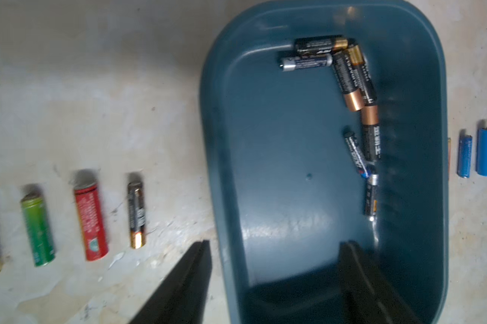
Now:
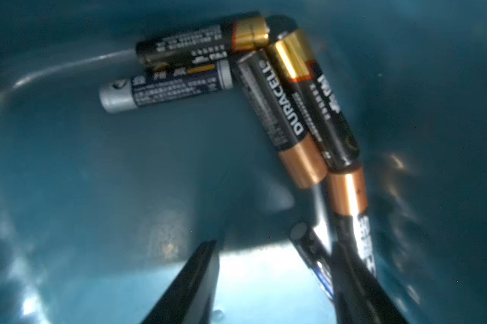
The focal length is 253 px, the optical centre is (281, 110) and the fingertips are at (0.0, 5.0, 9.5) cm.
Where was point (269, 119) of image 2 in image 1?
[345, 78]
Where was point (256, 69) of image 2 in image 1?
[343, 57]
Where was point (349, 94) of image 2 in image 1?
[375, 72]
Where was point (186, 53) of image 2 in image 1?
[317, 49]
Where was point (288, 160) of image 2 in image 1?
[347, 98]
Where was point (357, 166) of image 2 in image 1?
[375, 103]
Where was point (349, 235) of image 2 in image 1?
[370, 135]
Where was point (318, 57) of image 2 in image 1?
[364, 55]
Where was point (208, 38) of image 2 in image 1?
[325, 43]
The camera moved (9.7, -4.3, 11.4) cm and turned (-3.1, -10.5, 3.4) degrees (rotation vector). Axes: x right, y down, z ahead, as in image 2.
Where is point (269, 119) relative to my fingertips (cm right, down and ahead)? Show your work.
In image 1: (345, 78)
Lens distortion: small
With the camera's turn undone = (345, 78) rotated by (3.1, 10.5, -3.4) degrees = (396, 56)
Disparity in x = 396 - 269 = 127 px
Pixels from centre = 396 - 281 = 115 px
Depth = (focal length * move right - pixels from centre * move ahead) / disparity = (253 * 9.7 - 115 * 11.4) / 127 = (2454.1 - 1311) / 127 = 1143.1 / 127 = 9.0 cm
Right of the camera = (x - centre x) * depth / focal length = (269 - 281) * 9.0 / 253 = -0.4 cm
Down from the camera = (y - centre y) * depth / focal length = (119 - 110) * 9.0 / 253 = 0.3 cm
Offset = (right, down, depth) - fingertips = (-0.4, 0.3, 9.0) - (0.0, 5.0, 9.5) = (-0.4, -4.7, -0.5) cm
Between the fingers? no
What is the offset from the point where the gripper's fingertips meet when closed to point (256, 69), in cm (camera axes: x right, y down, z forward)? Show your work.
In image 1: (343, 57)
Lens distortion: small
With the camera's turn undone = (343, 57) rotated by (3.1, 10.5, -3.4) degrees = (392, 33)
Disparity in x = 392 - 256 = 136 px
Pixels from centre = 392 - 281 = 111 px
Depth = (focal length * move right - pixels from centre * move ahead) / disparity = (253 * 9.7 - 111 * 11.4) / 136 = (2454.1 - 1265.4) / 136 = 1188.7 / 136 = 8.7 cm
Right of the camera = (x - centre x) * depth / focal length = (256 - 281) * 8.7 / 253 = -0.9 cm
Down from the camera = (y - centre y) * depth / focal length = (69 - 110) * 8.7 / 253 = -1.4 cm
Offset = (right, down, depth) - fingertips = (-0.9, -1.4, 8.7) - (0.0, 5.0, 9.5) = (-0.9, -6.4, -0.8) cm
Between the fingers? no
